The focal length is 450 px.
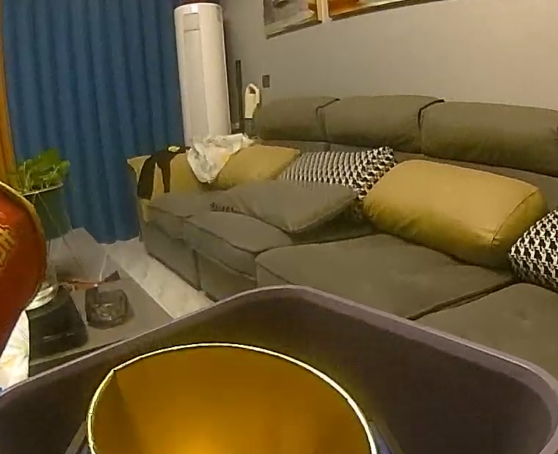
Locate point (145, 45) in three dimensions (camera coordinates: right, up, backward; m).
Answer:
(-0.935, 1.391, -3.083)

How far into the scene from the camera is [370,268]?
1258 millimetres

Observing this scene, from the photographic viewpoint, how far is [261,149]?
2.489m

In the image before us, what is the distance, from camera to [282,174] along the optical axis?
2.216 metres

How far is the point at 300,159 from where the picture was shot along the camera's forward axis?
2.229 m

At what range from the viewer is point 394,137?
6.231ft

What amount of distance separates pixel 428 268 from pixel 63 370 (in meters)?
1.174

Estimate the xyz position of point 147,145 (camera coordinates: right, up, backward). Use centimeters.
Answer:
(-94.9, 62.6, -321.7)

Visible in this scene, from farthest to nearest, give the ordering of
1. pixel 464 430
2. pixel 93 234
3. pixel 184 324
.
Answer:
pixel 93 234 > pixel 184 324 > pixel 464 430

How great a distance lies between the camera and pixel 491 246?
1219 mm

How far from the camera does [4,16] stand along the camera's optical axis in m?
2.478

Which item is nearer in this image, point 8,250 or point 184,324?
point 8,250

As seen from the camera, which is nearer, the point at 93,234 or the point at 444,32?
the point at 444,32

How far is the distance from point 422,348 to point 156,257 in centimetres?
250.3

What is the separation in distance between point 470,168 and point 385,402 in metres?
1.433

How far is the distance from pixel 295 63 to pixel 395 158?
4.069 feet

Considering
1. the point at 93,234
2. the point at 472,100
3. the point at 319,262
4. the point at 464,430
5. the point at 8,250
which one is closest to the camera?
the point at 8,250

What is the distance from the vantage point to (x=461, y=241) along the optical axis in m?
1.309

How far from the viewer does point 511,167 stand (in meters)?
1.462

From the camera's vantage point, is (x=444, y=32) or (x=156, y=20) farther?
(x=156, y=20)

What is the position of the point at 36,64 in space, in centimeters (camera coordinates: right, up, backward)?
(-161.1, 121.1, -267.4)

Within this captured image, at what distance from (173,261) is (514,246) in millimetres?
1655

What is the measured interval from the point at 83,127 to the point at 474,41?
2.512 metres
